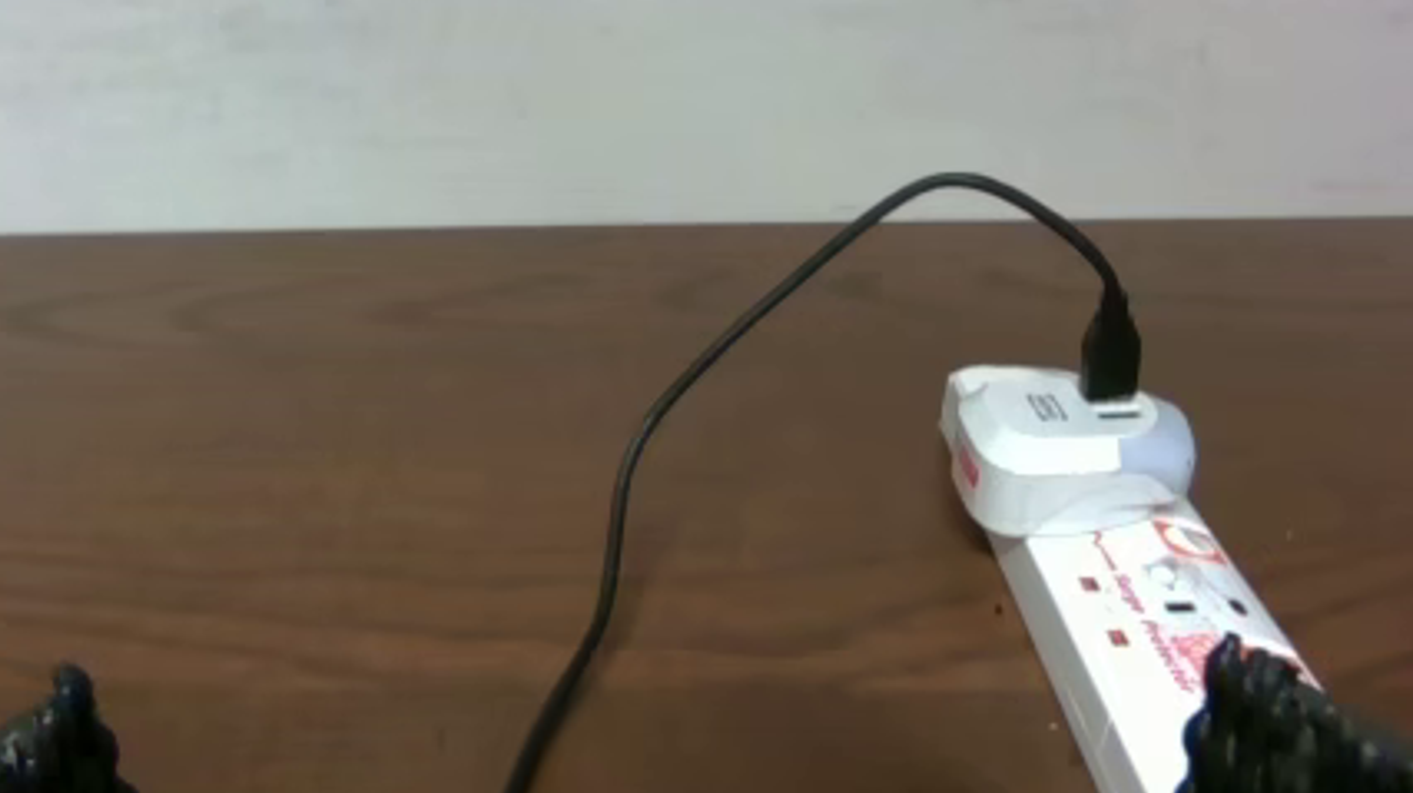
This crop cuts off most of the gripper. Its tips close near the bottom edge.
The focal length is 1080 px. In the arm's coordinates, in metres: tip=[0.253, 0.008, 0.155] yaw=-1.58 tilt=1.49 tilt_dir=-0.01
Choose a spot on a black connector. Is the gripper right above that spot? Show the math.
Black connector: at (1112, 353)
Going straight down, the gripper lands: below the image
Gap right in the image ≈ 0.146 m
Gap up in the image ≈ 0.232 m
Image right, in the arm's axes = (cos(yaw), sin(yaw)) = (cos(-1.58), sin(-1.58)) = (-0.009, -1.000)
Image up, in the arm's axes = (-sin(yaw), cos(yaw)) = (1.000, -0.009)
Move = gap right * image right + gap up * image up = 0.146 * (-0.009, -1.000) + 0.232 * (1.000, -0.009) = (0.231, -0.148) m
Goal = tip + move = (0.253, 0.008) + (0.231, -0.148) = (0.484, -0.140) m
Distance to move = sqrt(0.231^2 + (-0.148)^2) = 0.274 m
Lined up (within 0.02 m)? 0.274 >= 0.02, so no
